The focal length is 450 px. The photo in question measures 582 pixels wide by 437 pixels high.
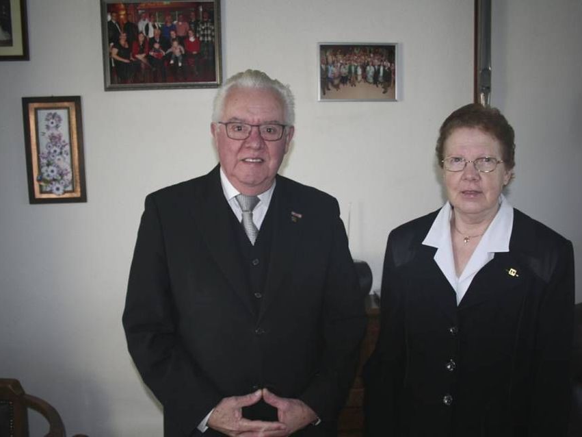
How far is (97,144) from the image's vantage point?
239cm

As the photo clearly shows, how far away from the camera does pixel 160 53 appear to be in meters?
2.35

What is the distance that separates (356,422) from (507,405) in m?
1.01

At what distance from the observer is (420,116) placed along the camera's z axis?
2458 mm

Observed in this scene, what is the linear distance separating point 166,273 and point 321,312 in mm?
482

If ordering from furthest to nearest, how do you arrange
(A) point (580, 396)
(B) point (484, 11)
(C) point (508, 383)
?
1. (B) point (484, 11)
2. (A) point (580, 396)
3. (C) point (508, 383)

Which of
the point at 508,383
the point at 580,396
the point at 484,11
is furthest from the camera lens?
the point at 484,11

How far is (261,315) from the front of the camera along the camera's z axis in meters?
1.27

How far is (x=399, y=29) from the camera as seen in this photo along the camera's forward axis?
2.40 meters

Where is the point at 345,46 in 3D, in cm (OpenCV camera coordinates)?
(29, -91, 238)

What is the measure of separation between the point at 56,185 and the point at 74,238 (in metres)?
0.29

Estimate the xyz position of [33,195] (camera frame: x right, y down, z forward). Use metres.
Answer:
(-1.34, -0.12, 2.38)

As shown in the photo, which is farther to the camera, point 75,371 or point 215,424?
point 75,371

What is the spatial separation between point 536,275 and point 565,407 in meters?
0.39

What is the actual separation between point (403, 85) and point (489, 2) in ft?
1.94

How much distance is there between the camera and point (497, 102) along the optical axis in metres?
2.50

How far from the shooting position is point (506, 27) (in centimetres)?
246

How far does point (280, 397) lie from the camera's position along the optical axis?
131 cm

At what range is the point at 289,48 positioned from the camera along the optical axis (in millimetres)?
2384

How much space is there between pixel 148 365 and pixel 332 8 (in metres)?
1.97

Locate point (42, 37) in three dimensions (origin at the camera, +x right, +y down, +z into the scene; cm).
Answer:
(-126, -92, 233)

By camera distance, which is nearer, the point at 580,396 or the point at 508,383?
the point at 508,383

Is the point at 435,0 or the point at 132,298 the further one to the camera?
the point at 435,0
